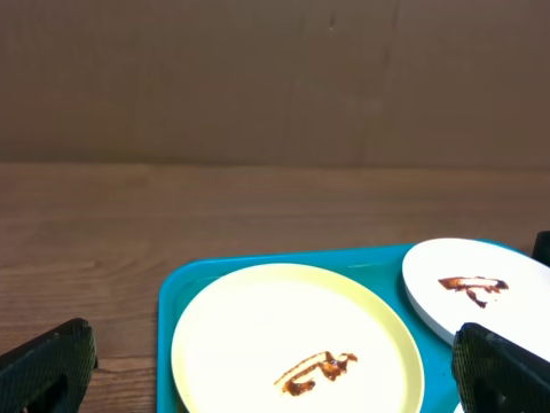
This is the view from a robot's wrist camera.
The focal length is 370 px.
Q: Forward distance along the approach axis, fingertips to the plate at x=279, y=313? Tell me briefly.
A: Approx. 18.1 centimetres.
Q: Side offset from my fingertips to the tray at x=370, y=265? Tell me briefly.
A: Close to 10.5 centimetres to the right.
Q: Can you tell how far the tray at x=370, y=265 is from the camera? Tell me briefly.
A: 40.6 centimetres or so.
Q: how far left-right is the plate at x=279, y=313 relative to the hand
Tell me briefly.
A: Roughly 0.4 centimetres to the right for the plate at x=279, y=313.
